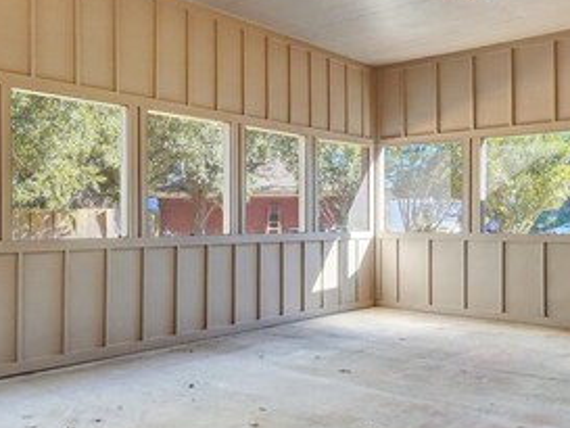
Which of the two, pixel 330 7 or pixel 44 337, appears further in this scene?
pixel 330 7

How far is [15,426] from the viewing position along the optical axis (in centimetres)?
380

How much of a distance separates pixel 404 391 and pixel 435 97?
5.68 m

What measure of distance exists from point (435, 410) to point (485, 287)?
4.92 m

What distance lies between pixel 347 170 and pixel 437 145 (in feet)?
4.33

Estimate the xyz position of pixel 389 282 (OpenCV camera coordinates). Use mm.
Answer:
(1523, 1079, 10325)

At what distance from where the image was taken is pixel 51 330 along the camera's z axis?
5.38 meters

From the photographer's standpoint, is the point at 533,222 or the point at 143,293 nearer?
the point at 143,293

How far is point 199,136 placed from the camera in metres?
7.22

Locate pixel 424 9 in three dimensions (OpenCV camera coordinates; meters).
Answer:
(1.50, -2.34, 7.61)

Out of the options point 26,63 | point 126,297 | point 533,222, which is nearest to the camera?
point 26,63

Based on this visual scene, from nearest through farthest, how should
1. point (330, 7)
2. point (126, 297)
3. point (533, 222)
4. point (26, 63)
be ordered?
point (26, 63), point (126, 297), point (330, 7), point (533, 222)

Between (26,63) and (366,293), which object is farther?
(366,293)

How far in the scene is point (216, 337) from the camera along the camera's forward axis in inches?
284

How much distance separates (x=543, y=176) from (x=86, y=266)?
627cm

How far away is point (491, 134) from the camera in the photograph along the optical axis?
939cm

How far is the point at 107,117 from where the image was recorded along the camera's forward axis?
605 centimetres

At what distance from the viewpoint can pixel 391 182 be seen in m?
10.4

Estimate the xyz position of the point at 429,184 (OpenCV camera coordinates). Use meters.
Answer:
(2.04, -0.44, 10.01)

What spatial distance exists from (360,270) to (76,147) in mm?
5531

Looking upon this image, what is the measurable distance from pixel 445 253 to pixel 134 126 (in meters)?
5.40

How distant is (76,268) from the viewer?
5598 millimetres

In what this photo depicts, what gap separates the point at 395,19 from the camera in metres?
7.94
